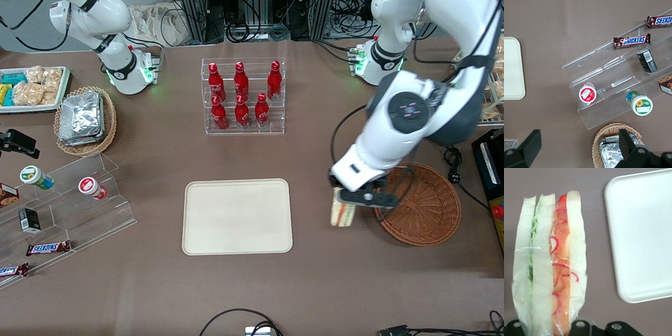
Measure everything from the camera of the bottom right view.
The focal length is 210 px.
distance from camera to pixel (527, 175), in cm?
40.3 centimetres

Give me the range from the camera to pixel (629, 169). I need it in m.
0.427 metres

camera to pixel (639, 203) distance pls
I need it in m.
0.439 metres

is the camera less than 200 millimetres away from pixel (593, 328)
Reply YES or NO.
YES

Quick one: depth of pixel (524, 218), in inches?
5.6 inches

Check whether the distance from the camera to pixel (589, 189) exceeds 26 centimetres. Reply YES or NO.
YES

